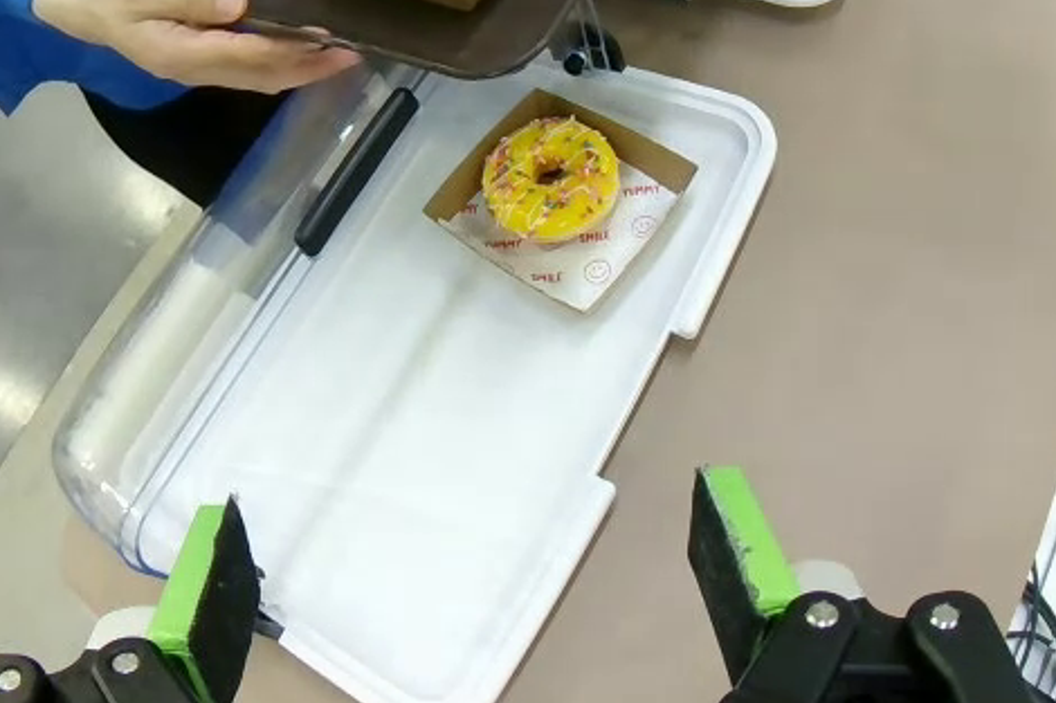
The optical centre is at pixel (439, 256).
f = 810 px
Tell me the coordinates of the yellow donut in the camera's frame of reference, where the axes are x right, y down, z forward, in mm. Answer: (78, -54, 547)
